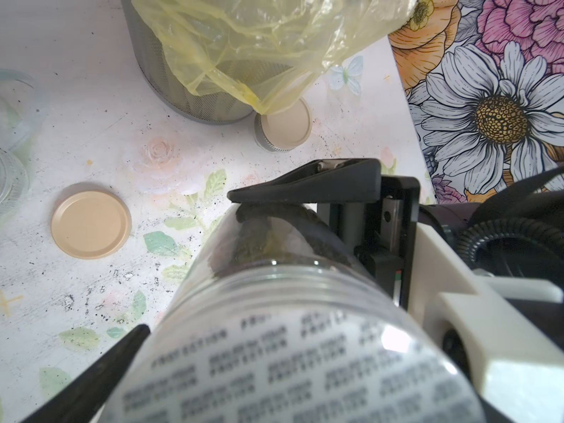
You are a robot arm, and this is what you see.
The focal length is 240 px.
**how far apart the tan-lidded jar at (285, 126) and the surface at (541, 164)
Use inches.**
21 inches

**When you look at this photo, can you tell me which of the two, the surface at (140, 289) or the surface at (399, 323), is positioned farther away from the camera that took it?**
the surface at (140, 289)

**What's the distance to the tan-lidded jar at (285, 126) from the camera position? Use inches.**
14 inches

